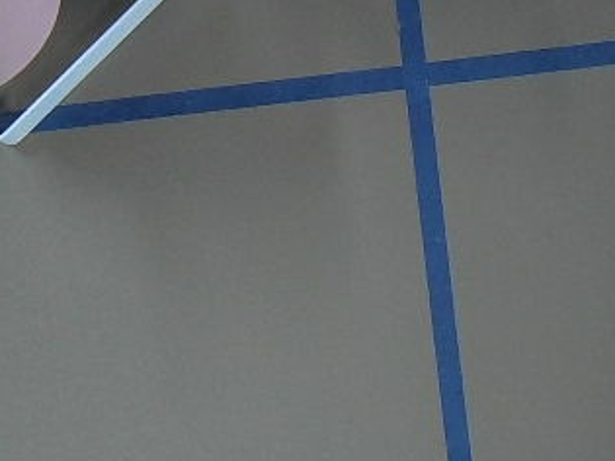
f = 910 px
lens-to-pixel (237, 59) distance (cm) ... 39.0
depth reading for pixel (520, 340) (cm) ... 37.0
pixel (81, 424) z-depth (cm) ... 39.3
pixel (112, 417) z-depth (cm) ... 39.1
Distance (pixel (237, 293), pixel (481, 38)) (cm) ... 14.8
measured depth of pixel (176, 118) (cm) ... 39.3
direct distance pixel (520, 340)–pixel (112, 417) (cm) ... 17.4
